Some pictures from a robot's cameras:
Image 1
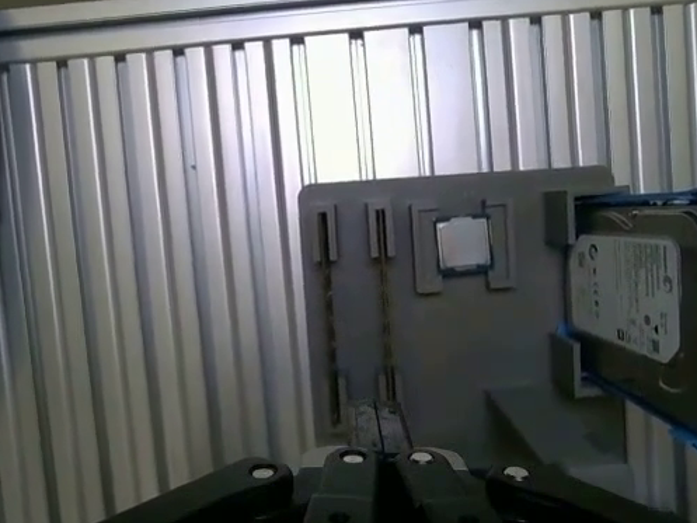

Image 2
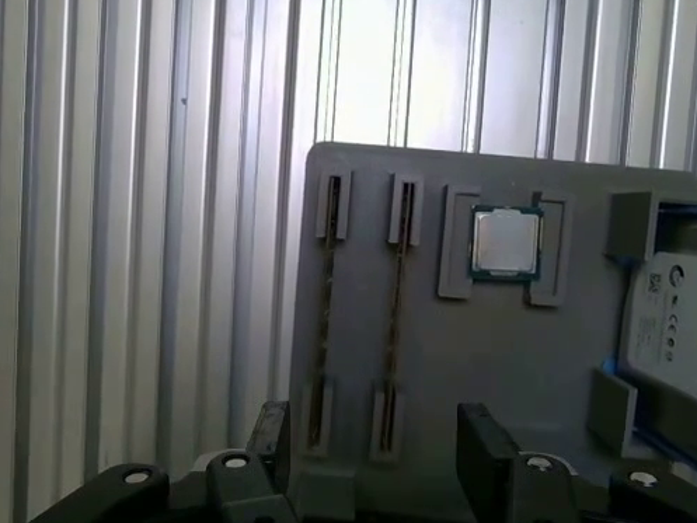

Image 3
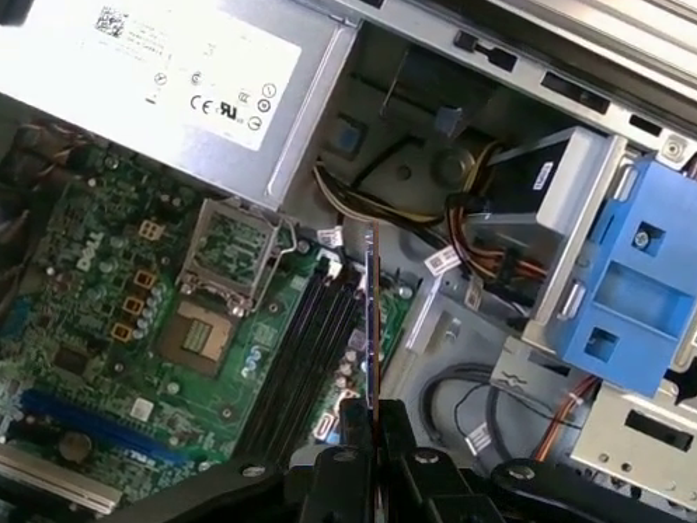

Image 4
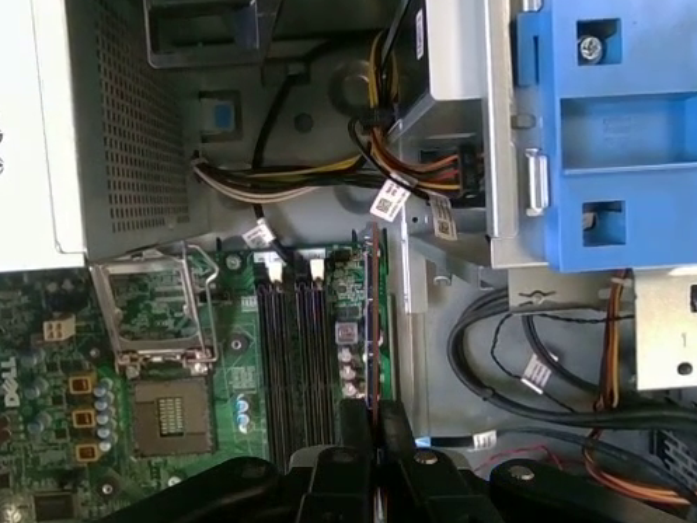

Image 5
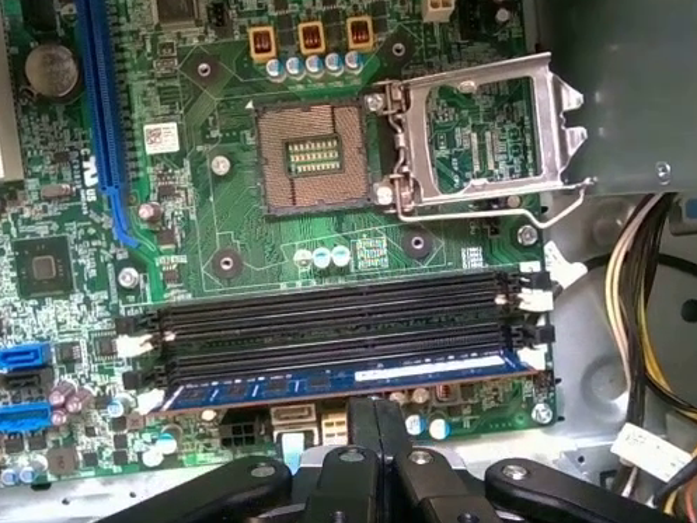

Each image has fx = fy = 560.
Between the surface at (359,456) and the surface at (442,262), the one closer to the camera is the surface at (359,456).
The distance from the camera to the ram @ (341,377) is 20.8 centimeters.
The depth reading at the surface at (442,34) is 21.2 centimeters.
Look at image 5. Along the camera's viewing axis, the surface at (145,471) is 22.5 centimeters out.
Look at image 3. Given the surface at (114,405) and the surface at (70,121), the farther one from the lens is the surface at (114,405).
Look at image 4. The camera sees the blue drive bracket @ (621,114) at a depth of 13.8 centimeters.
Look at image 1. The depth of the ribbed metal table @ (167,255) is 37.0 centimeters.
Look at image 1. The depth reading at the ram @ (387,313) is 36.4 centimeters.
